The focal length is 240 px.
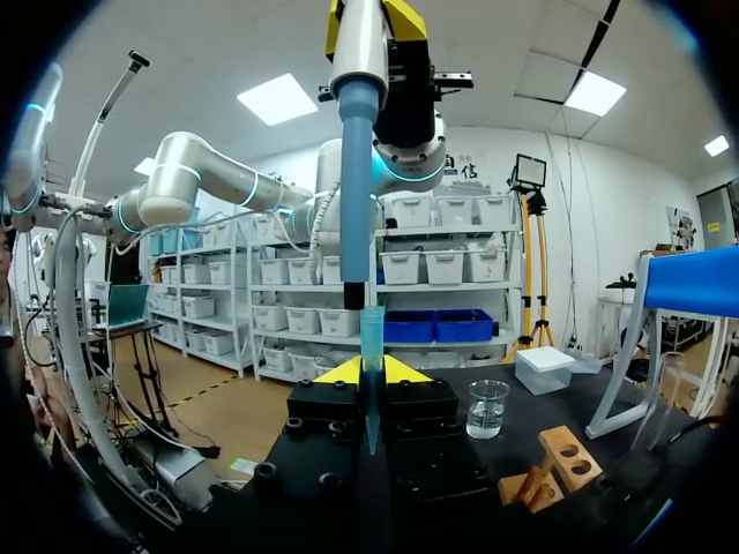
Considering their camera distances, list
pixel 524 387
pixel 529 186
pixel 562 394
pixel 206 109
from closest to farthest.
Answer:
pixel 562 394 < pixel 524 387 < pixel 529 186 < pixel 206 109

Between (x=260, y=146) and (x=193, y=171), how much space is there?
2.74m

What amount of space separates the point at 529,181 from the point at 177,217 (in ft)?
6.13

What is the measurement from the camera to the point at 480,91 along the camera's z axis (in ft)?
5.27

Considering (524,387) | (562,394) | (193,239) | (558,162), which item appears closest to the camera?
(562,394)

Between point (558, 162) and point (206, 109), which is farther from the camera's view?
point (558, 162)

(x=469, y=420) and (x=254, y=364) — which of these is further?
(x=254, y=364)

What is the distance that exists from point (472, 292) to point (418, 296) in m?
0.52

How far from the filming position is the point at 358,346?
7.136 feet

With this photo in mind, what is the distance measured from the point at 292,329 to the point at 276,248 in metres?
1.02

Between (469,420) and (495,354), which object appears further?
(495,354)

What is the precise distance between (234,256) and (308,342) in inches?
44.68

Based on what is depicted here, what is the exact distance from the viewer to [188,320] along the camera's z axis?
2.30 meters

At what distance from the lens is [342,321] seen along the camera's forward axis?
6.110 feet

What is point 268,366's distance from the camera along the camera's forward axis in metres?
2.12

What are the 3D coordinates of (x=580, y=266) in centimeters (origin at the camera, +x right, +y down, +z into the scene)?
(214.2, -3.6, 186.0)

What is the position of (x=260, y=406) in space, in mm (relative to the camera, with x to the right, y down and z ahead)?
(-907, 1094, 1560)

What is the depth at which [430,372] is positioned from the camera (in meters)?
0.59

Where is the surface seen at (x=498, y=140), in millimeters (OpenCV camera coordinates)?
(1342, -1400, 2120)

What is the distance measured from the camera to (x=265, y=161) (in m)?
2.78

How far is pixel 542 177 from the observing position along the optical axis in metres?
1.37

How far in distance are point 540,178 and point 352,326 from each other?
6.118 ft

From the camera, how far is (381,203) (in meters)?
2.27
